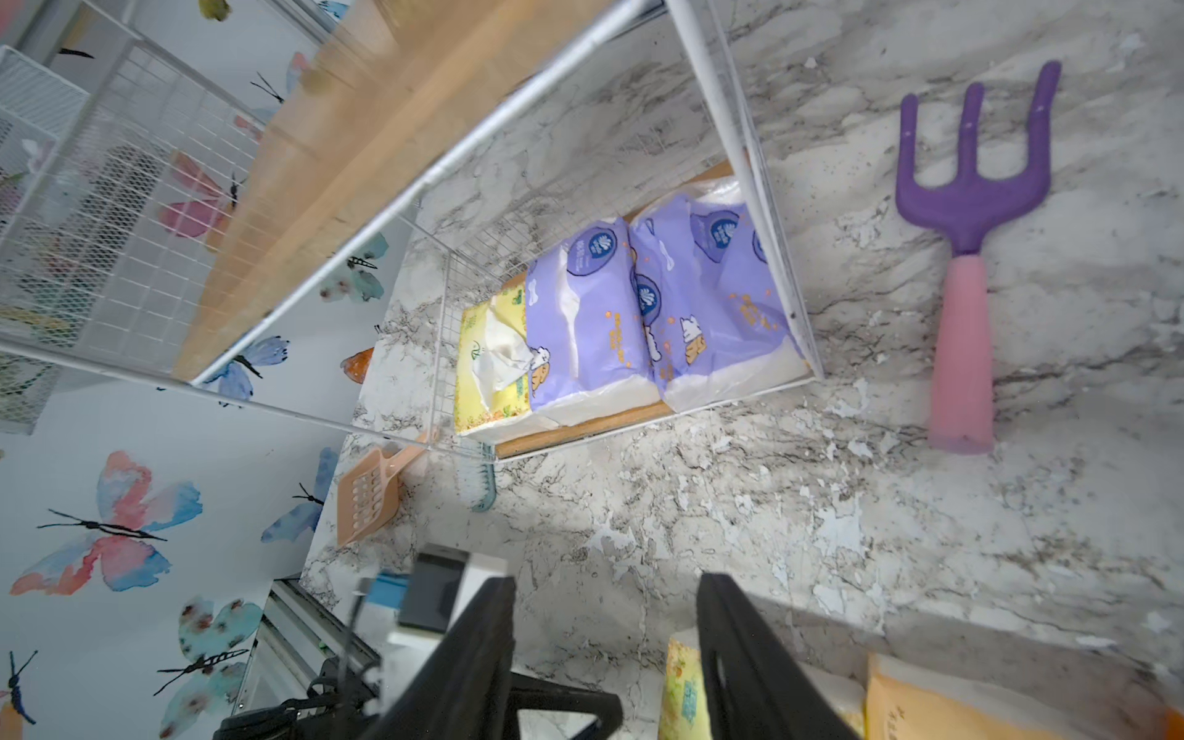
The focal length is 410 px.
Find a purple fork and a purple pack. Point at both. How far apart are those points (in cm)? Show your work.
Purple fork: at (972, 204), depth ≈ 24.7 cm
Purple pack: at (589, 365), depth ≈ 29.3 cm
Difference across the image ≈ 24.6 cm
Depth difference = 29.3 - 24.7 = 4.6 cm
Straight-line distance = √(difference across the image² + depth difference²) = √(24.6² + 4.6²) = 25.0 cm
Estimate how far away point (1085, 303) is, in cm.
21.4
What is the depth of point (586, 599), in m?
0.322
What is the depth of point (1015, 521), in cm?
20.6
